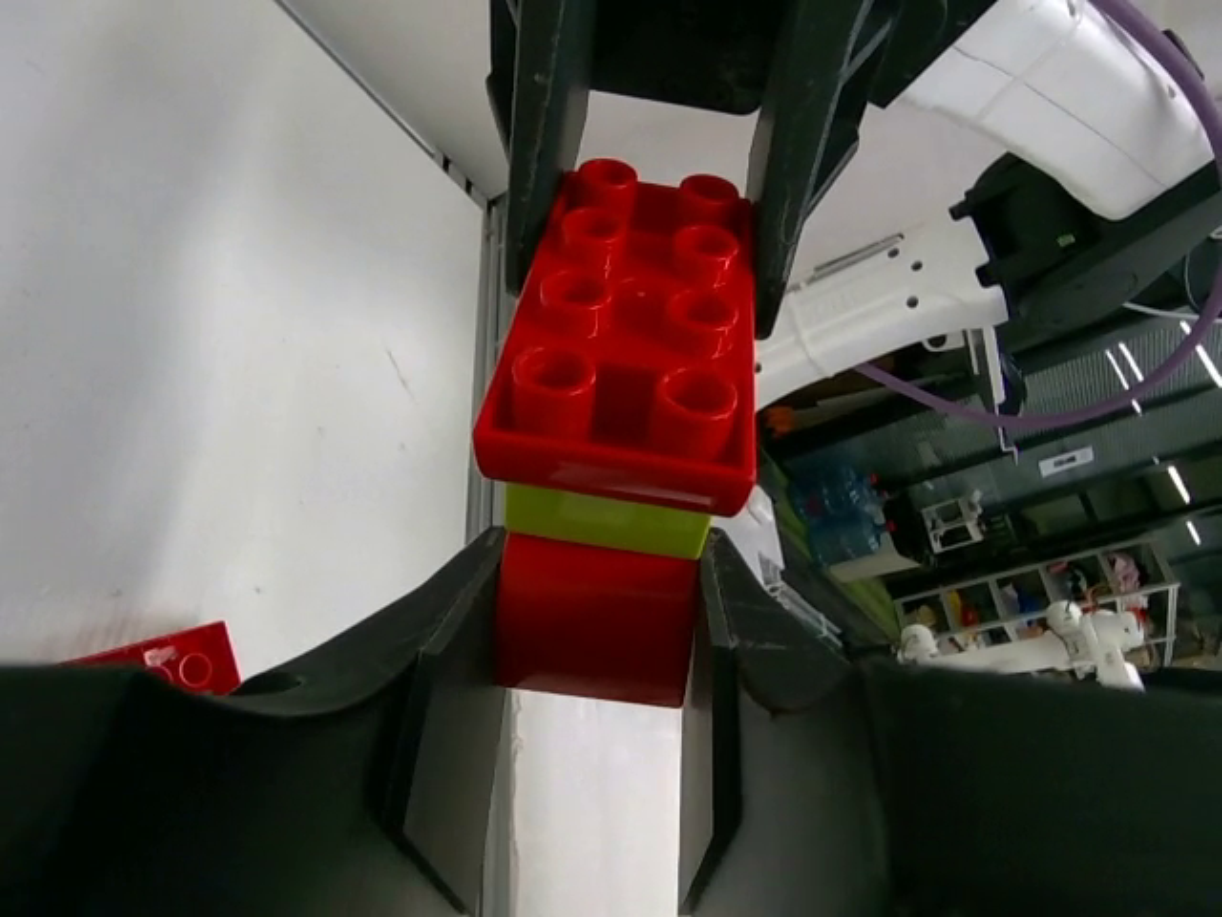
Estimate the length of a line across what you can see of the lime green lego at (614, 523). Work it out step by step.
True size: about 2.9 cm
Edge pixels: (507, 507), (705, 538)
Size in pixels = sqrt((705 - 507)^2 + (538 - 507)^2) = 200 px
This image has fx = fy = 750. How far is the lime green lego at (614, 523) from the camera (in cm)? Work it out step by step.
Depth = focal length * true size / size in pixels = 750 * 2.9 / 200 = 10.9 cm
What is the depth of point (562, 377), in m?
0.098
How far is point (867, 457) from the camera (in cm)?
447.5
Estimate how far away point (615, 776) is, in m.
0.536
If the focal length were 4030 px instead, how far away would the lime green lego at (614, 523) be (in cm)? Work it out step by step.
Depth = focal length * true size / size in pixels = 4030 * 2.9 / 200 = 58.4 cm
